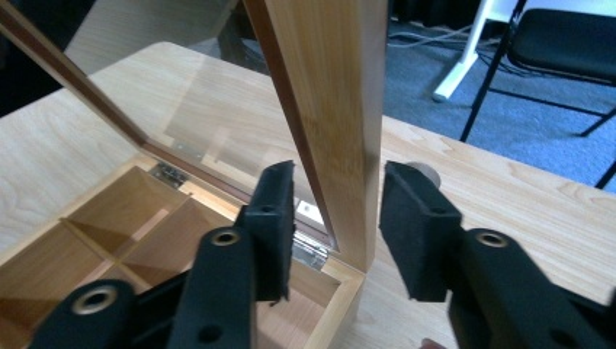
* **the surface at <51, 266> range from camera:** 10 inches.
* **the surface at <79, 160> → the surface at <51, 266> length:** 8 inches.
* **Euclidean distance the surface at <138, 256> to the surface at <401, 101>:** 57 inches.
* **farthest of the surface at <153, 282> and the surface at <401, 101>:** The surface at <401, 101>.
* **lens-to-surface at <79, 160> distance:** 15 inches.
